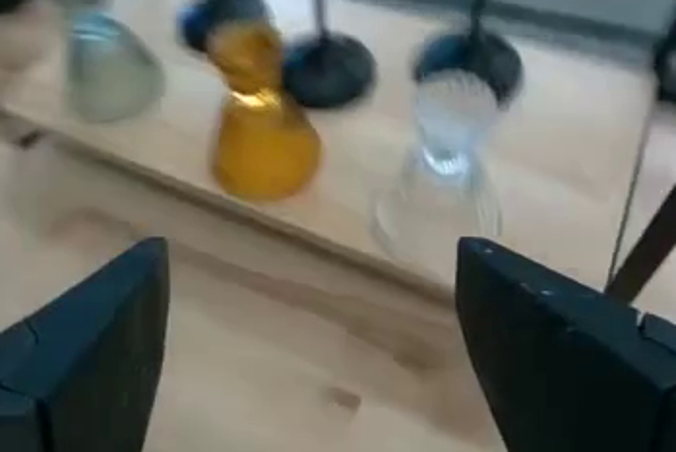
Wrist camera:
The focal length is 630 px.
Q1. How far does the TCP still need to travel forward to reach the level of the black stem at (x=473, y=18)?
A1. 0.316 m in the pointing direction.

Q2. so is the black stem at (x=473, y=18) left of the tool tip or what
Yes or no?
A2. No

